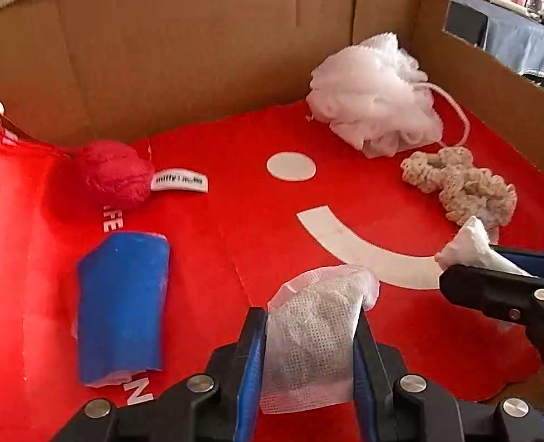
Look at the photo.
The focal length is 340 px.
[request] Report the depth value at the red-floored cardboard box at pixel x=207, y=43. Use m. Return JSON.
[reply] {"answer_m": 0.212}
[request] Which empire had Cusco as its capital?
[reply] The Inca Empire
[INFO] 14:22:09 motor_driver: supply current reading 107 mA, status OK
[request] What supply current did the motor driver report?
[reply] The motor driver reported a supply current of 107 mA.
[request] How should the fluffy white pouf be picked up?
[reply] Gently, by its cord or a bunched section
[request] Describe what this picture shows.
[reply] Black gripper jaws reach into a cardboard box with a red and white base, where several small soft items lie spread out.
[request] 0.3 m — is the red knitted ball at pixel x=107, y=174 closer than that to the camera? Return JSON.
[reply] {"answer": true}
[request] in the picture how much farther away the white bath pouf at pixel x=374, y=99 is than the blue roll at pixel x=121, y=310
Use m. Return JSON.
[reply] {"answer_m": 0.060}
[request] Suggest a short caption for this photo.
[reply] Gripper sorting soft items in a box
